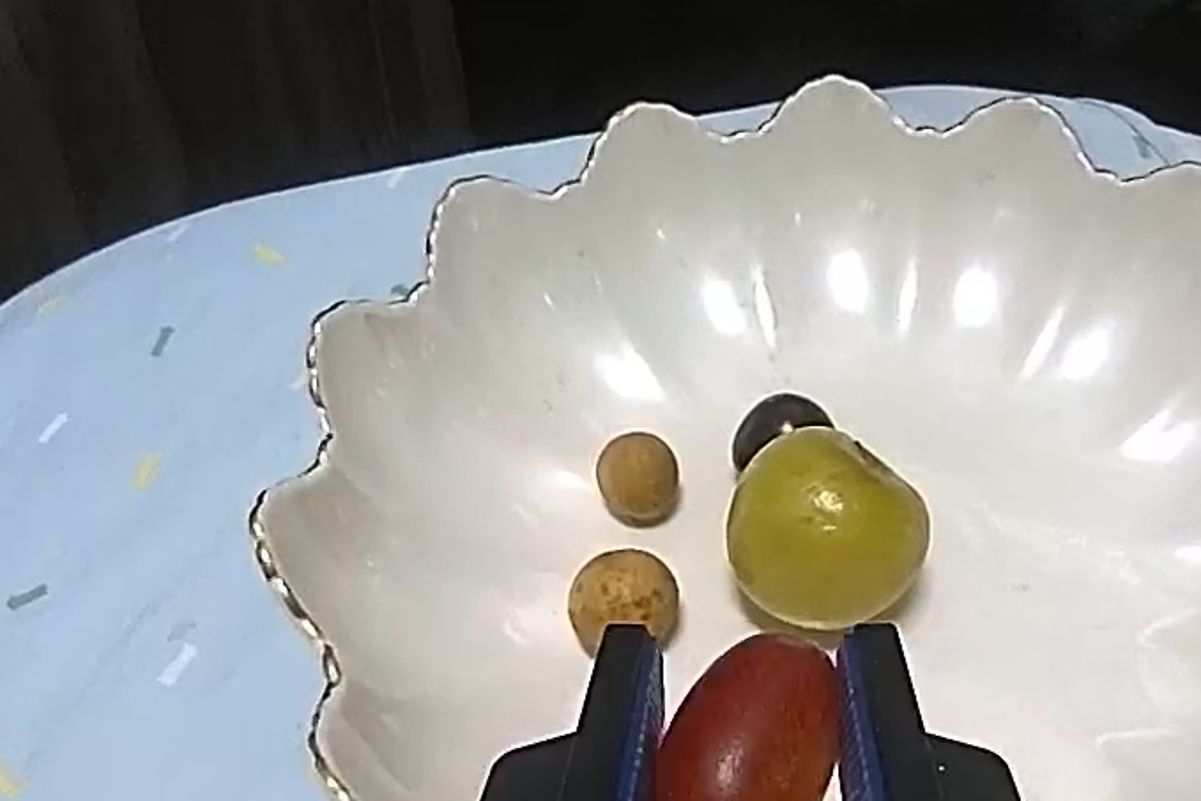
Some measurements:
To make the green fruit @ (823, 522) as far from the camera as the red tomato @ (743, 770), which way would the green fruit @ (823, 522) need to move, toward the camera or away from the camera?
toward the camera

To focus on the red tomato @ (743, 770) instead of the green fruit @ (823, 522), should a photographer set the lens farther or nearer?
nearer

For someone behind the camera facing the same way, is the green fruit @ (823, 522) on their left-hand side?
no

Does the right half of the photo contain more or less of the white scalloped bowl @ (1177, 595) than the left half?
more

